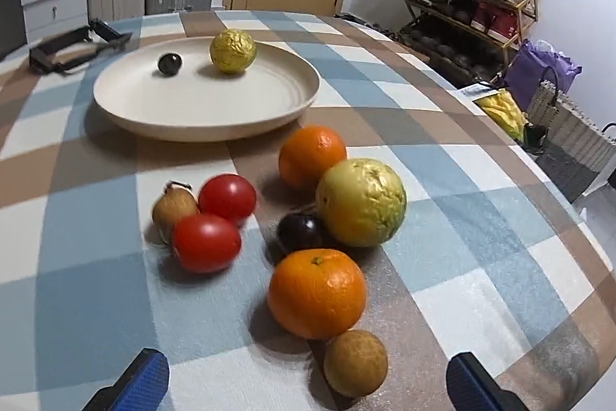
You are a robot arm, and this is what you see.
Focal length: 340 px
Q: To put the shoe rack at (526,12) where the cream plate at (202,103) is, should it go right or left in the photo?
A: Left.
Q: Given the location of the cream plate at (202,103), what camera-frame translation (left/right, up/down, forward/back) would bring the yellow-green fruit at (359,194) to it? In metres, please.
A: Left by 0.113 m, up by 0.098 m, forward by 0.097 m.
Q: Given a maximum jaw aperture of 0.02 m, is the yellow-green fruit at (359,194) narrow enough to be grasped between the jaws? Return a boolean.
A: False
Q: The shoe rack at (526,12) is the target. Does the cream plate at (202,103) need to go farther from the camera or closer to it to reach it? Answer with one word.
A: Farther.
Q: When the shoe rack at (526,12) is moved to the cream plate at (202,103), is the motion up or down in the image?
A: Down.
